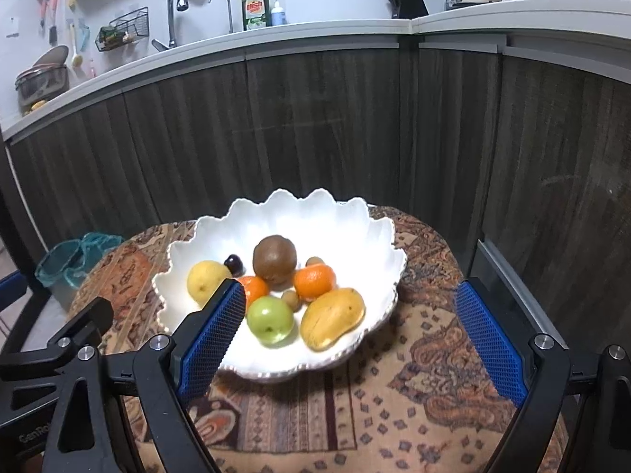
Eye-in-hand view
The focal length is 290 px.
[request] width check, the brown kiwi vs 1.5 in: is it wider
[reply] Yes.
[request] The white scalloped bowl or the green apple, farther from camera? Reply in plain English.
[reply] I'd go with the white scalloped bowl.
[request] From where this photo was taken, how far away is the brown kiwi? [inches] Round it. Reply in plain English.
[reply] It's roughly 13 in from the lens.
